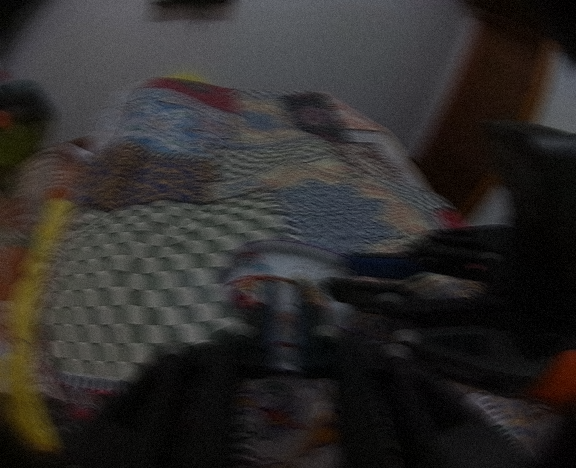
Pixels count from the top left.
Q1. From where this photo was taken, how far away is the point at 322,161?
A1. 0.316 metres

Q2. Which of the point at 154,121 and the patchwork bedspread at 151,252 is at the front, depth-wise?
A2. The patchwork bedspread at 151,252

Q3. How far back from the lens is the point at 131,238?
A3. 0.165 metres

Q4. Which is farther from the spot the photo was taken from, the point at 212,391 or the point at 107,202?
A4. The point at 107,202

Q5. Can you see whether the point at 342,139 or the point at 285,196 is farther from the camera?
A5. The point at 342,139

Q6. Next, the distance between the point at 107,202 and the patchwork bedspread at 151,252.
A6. 0.115 metres

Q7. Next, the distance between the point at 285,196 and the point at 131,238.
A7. 0.167 metres

